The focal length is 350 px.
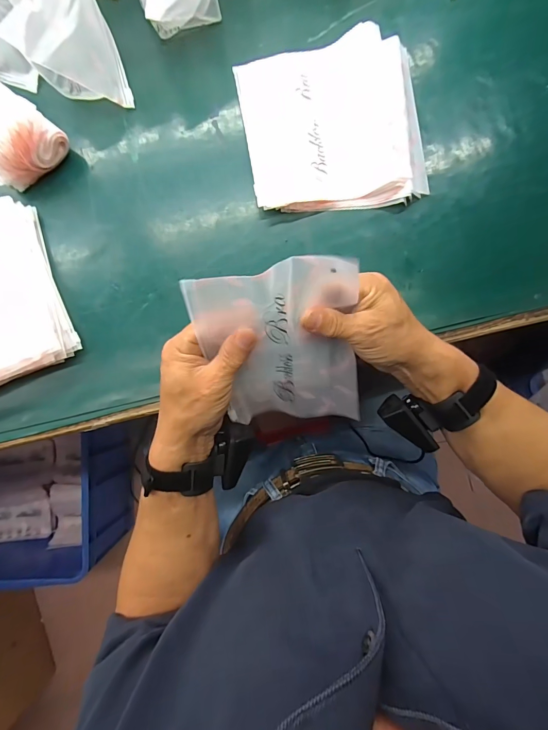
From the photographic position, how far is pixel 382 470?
45.7 cm

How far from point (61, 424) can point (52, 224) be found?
0.238 meters

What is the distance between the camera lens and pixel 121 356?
1.291 feet

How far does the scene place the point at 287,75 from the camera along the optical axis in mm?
418

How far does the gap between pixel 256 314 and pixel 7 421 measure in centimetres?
31.7

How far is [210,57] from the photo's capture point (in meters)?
0.460

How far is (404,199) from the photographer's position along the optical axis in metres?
0.395

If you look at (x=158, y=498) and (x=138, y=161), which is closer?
(x=158, y=498)

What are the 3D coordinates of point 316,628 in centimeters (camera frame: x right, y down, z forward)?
(2.6, 16.0, 21.0)

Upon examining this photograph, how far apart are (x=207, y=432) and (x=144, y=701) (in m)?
0.183

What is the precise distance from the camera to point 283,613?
232 millimetres

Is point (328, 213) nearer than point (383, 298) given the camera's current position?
No

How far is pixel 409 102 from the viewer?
40.7 cm

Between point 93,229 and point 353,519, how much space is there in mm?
422

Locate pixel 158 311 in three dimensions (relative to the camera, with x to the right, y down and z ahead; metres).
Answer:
(-0.132, -0.062, 0.400)

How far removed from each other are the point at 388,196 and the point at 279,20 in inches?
11.00

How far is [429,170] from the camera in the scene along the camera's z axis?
408mm

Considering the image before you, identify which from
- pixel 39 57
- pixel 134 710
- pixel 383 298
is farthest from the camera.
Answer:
pixel 39 57

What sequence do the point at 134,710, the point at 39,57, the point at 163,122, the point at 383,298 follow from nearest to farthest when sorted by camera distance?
the point at 134,710 < the point at 383,298 < the point at 39,57 < the point at 163,122

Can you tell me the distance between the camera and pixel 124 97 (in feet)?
1.375

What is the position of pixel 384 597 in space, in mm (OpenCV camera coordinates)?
(68, 142, 213)

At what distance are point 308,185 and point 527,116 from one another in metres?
0.273

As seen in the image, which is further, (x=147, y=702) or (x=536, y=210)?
(x=536, y=210)
